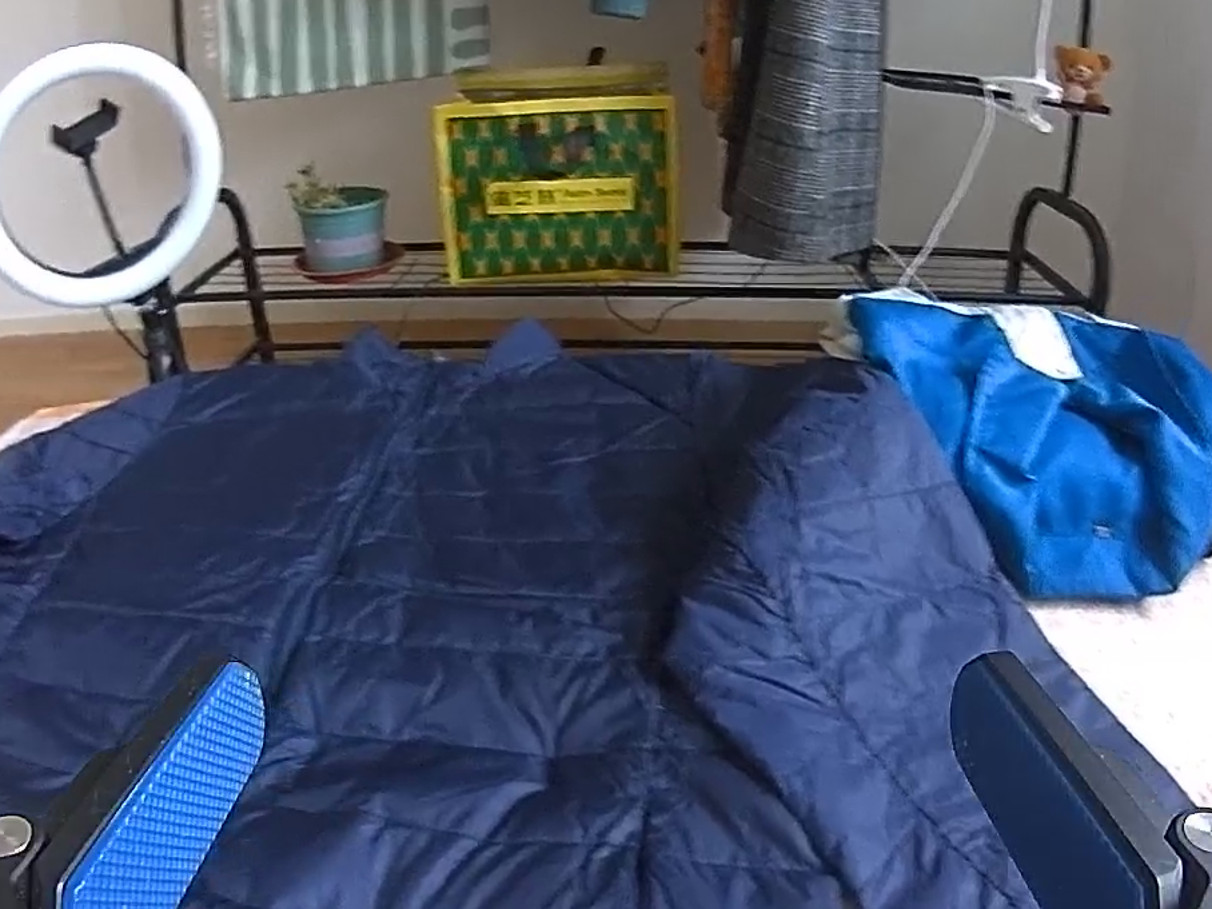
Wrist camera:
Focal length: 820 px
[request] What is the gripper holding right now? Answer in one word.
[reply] Nothing
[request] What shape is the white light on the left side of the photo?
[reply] A round ring
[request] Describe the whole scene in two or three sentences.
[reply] A dark navy quilted jacket is spread out in front of two gripper fingers, with a bright blue fabric item lying to its right. Behind it is a black metal rack holding a potted plant and a green and yellow patterned box or bag, with some clothes hanging above. A white ring light stands on the left.
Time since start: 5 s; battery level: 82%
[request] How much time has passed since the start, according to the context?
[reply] 5 s
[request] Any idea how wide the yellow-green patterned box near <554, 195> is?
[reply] 0.325m
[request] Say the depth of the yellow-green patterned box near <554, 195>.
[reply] 1.083m
